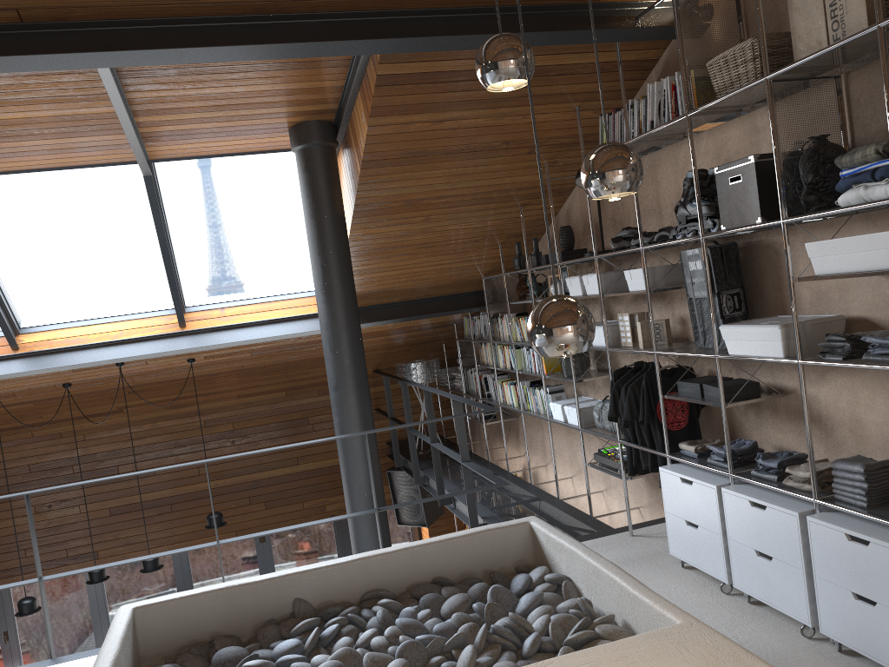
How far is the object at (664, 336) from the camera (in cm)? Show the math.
Opposite edges: (661, 319), (664, 351)
Real size ≈ 18.3 cm
Apparent size = √((664 - 661)² + (351 - 319)²) = 32 px
Focal length ≈ 770 px
Depth = focal length · real size / apparent size = 770 · 18.3 / 32 = 440.3 cm
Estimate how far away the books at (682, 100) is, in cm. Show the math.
Opposite edges: (670, 81), (687, 112)
Real size ≈ 17.3 cm
Apparent size = √((687 - 670)² + (112 - 81)²) = 35 px
Depth = focal length · real size / apparent size = 770 · 17.3 / 35 = 380.6 cm
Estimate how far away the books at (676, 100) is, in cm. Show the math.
Opposite edges: (671, 75), (677, 118)
Real size ≈ 22.1 cm
Apparent size = √((677 - 671)² + (118 - 75)²) = 43 px
Depth = focal length · real size / apparent size = 770 · 22.1 / 43 = 395.7 cm
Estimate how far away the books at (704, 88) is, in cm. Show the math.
Opposite edges: (695, 68), (699, 107)
Real size ≈ 18.8 cm
Apparent size = √((699 - 695)² + (107 - 68)²) = 39 px
Depth = focal length · real size / apparent size = 770 · 18.8 / 39 = 371.2 cm
